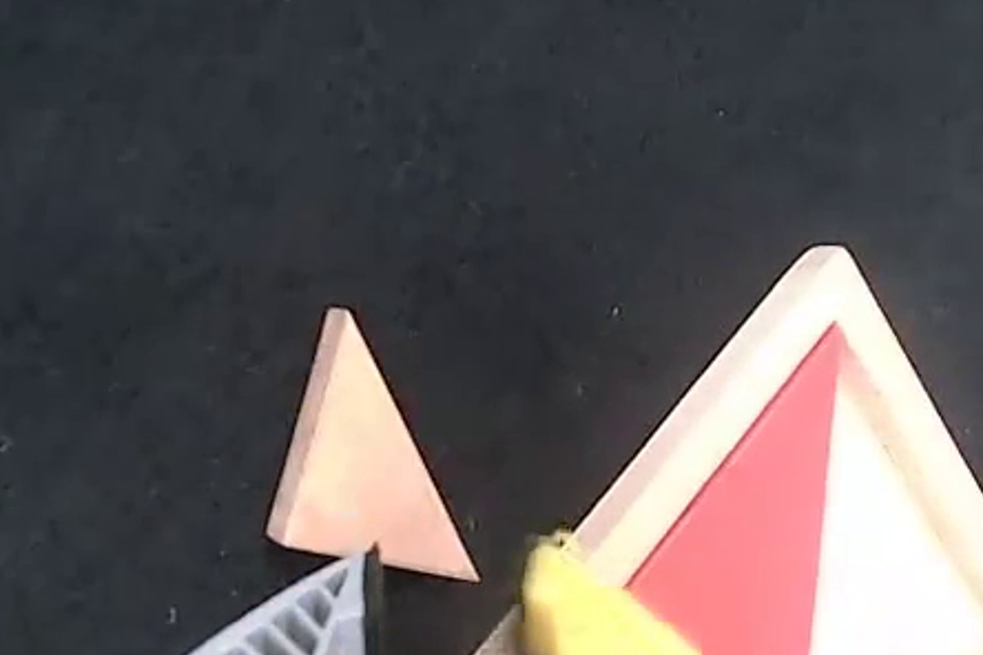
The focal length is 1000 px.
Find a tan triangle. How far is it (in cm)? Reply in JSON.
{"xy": [357, 490], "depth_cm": 15.6}
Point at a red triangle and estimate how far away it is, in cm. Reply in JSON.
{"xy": [731, 576], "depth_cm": 19.2}
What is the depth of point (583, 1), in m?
0.168
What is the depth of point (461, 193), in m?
0.161
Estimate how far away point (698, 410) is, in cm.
18.5
